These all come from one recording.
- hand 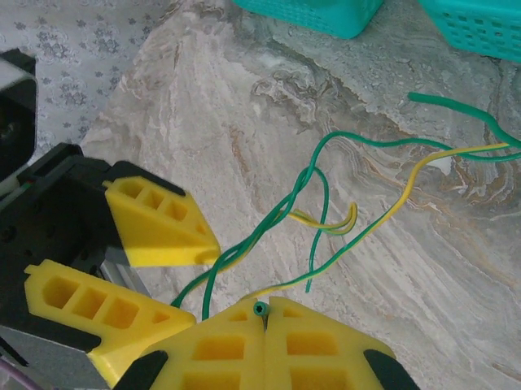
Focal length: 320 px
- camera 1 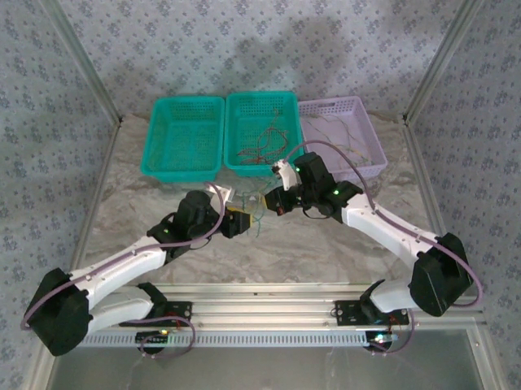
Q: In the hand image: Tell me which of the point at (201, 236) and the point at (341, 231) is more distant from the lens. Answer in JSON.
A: {"value": "point at (341, 231)"}
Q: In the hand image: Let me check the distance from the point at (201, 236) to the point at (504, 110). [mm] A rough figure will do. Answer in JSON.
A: {"value_mm": 238}
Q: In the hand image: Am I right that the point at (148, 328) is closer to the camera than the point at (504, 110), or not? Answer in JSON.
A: {"value": true}
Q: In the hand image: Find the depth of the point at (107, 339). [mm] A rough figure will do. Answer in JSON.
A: {"value_mm": 109}
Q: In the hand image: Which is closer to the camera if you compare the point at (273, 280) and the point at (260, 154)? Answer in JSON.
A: {"value": "point at (273, 280)"}
